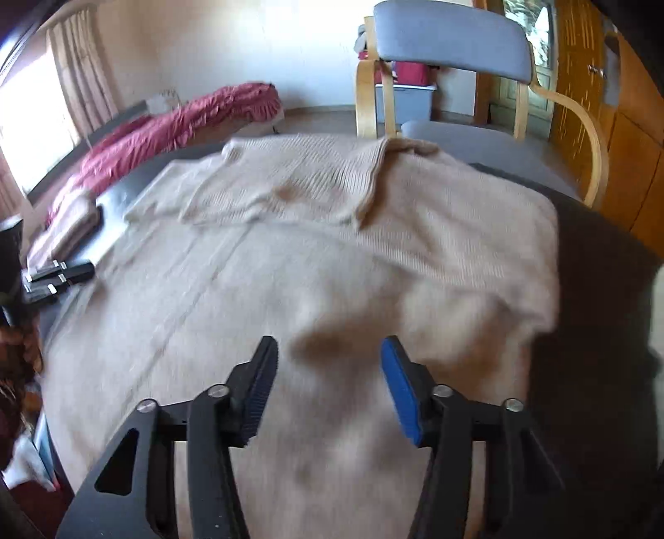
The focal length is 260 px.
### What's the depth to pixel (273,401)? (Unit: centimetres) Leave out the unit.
12.2

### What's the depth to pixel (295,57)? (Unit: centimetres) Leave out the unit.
176.1

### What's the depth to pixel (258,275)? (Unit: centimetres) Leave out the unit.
18.0

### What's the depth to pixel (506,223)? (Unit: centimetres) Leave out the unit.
15.9

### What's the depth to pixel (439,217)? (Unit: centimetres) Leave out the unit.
17.3

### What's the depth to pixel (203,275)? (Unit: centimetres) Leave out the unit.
19.2

